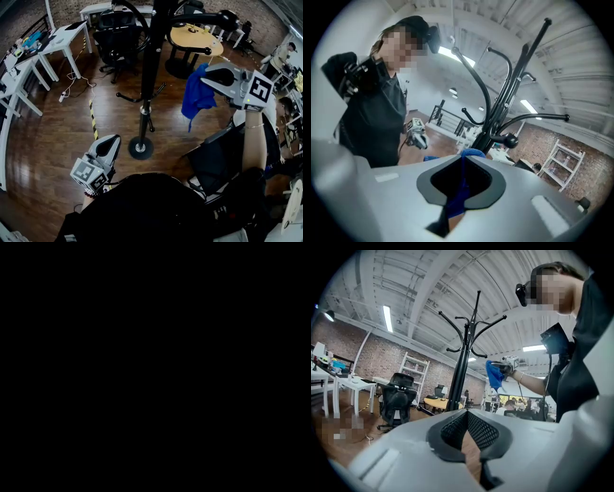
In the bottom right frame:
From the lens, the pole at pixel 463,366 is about 0.3 m away.
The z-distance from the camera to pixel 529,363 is 3.0 m.
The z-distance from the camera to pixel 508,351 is 2.6 m.
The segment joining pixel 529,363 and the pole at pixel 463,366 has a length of 4.3 m.
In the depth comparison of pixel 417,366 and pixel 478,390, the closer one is pixel 417,366.
